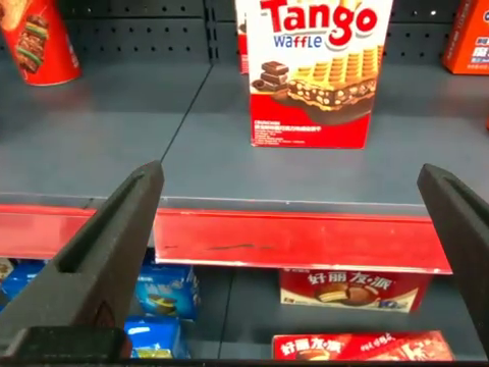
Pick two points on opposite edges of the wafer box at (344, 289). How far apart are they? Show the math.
Actual size ≈ 24.9 cm
Opposite edges: (280, 286), (424, 293)
Size in the image = √((424 - 280)² + (293 - 286)²) = 144 px
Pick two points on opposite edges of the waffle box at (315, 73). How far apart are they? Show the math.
Actual size ≈ 9.6 cm
Opposite edges: (250, 73), (379, 73)
Size in the image = 379 - 250 = 129 px
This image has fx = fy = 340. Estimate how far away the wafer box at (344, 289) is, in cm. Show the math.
Depth = focal length × actual size / size in the image = 340 × 24.9 / 144 = 58.8 cm
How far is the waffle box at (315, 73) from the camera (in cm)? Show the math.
Depth = focal length × actual size / size in the image = 340 × 9.6 / 129 = 25.3 cm
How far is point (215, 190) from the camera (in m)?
0.24
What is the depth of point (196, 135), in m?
0.31
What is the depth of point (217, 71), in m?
0.42
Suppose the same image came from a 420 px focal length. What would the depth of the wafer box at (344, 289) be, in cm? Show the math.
Depth = focal length × actual size / size in the image = 420 × 24.9 / 144 = 72.6 cm
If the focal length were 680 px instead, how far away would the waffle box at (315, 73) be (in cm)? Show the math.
Depth = focal length × actual size / size in the image = 680 × 9.6 / 129 = 50.6 cm
